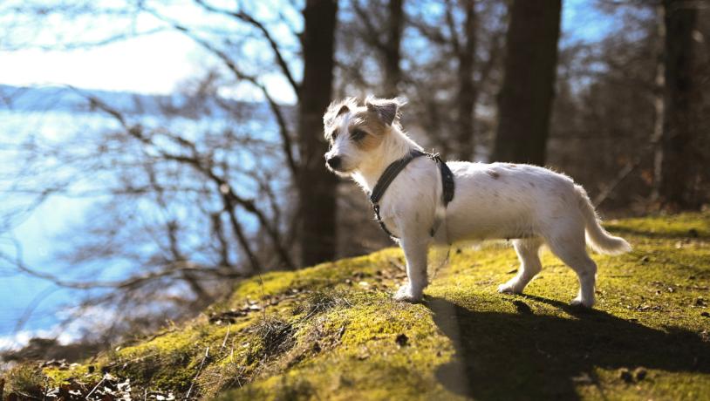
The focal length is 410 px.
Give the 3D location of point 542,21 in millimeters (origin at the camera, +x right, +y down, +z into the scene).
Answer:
(3854, -3676, 8453)

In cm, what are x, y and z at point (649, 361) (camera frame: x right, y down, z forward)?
(198, 108, 278)

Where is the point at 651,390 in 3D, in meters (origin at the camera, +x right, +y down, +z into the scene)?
(1.72, 1.10, 2.40)

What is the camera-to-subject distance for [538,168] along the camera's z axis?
4039 mm

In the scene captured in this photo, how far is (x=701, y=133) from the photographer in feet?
33.5

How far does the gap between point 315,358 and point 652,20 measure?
58.2ft

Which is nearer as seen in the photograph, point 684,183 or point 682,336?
point 682,336

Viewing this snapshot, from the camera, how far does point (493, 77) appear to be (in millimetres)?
18078

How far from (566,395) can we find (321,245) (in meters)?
8.23

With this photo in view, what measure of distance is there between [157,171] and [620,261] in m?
9.07

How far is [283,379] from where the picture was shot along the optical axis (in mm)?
2490

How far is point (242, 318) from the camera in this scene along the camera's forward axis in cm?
490

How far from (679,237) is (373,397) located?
22.0 feet

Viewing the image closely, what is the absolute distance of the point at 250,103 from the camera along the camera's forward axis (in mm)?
10656

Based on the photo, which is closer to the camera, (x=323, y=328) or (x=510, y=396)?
(x=510, y=396)

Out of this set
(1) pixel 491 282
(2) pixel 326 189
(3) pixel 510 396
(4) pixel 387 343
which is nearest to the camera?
(3) pixel 510 396

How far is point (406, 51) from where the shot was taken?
16.0 metres

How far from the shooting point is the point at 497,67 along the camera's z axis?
58.3ft

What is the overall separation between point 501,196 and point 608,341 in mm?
1412

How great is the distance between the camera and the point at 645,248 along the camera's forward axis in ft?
19.4

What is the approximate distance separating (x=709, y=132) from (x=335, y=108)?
10.5 metres

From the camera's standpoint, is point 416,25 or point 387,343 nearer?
point 387,343

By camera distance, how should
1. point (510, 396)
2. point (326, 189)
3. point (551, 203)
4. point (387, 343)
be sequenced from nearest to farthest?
point (510, 396), point (387, 343), point (551, 203), point (326, 189)
